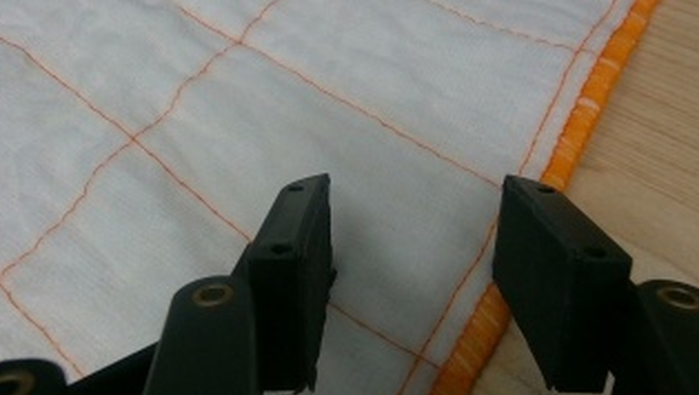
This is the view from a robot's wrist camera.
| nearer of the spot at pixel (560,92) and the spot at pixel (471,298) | The spot at pixel (471,298) |
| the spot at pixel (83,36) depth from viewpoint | 15 centimeters |
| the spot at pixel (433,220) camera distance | 12 centimeters |
